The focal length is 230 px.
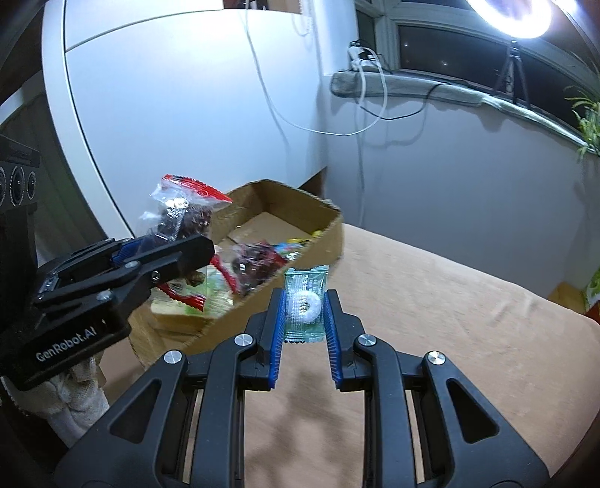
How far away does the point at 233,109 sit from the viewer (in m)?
0.403

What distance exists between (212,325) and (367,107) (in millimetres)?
635

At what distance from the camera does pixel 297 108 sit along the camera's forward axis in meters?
0.549

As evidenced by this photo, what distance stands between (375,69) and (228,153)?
477 mm

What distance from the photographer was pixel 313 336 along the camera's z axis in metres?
0.112

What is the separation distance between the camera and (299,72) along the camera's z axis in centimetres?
49.7

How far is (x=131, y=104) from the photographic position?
23.7 cm

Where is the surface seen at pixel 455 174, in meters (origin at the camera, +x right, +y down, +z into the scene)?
(0.416, -0.170, 0.507)

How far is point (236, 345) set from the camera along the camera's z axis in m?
0.072

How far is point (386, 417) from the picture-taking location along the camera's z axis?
0.138ft

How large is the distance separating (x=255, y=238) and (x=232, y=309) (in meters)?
0.161

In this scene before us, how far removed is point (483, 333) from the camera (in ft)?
0.573

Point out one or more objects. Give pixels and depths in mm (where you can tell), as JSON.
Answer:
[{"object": "white ring candy", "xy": [305, 303]}, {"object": "box", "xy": [329, 232], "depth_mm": 234}, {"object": "tan cloth", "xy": [468, 338], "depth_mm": 177}]

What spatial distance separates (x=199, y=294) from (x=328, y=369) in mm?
136

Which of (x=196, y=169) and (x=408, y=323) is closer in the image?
(x=408, y=323)

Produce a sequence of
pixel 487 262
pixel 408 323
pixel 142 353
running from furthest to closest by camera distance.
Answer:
pixel 487 262 > pixel 408 323 > pixel 142 353

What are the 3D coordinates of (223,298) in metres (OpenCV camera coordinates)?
(-0.073, 0.057, 0.203)

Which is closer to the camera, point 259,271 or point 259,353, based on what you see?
point 259,353
